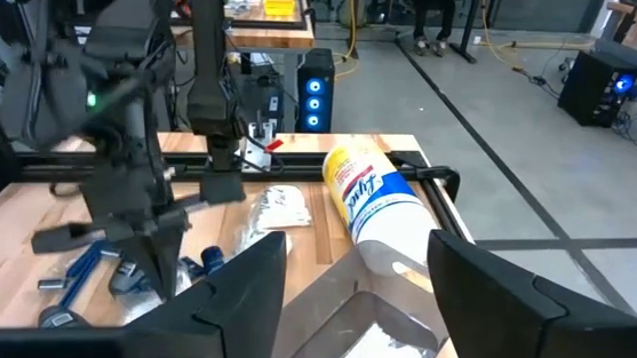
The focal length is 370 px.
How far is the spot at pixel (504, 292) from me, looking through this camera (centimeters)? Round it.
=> 7 cm
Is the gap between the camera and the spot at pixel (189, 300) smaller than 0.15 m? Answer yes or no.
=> yes
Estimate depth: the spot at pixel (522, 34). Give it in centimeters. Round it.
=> 521 cm
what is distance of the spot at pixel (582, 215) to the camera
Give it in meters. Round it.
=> 2.06 m
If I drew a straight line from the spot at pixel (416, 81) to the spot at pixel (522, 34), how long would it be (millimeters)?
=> 2550 mm
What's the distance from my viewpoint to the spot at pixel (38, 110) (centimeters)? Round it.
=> 28 cm
